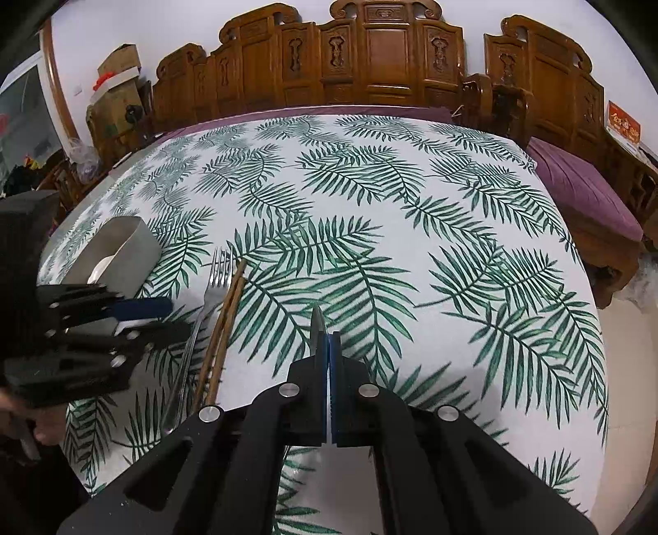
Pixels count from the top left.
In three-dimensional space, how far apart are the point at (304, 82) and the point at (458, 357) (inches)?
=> About 53 inches.
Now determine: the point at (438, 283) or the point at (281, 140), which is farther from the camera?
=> The point at (281, 140).
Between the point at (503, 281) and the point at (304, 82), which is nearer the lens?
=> The point at (503, 281).
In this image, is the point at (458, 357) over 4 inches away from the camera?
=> Yes.
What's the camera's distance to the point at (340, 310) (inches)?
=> About 8 inches.
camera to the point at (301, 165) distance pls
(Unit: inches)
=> About 14 inches.
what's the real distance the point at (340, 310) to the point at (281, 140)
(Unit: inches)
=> About 16 inches.
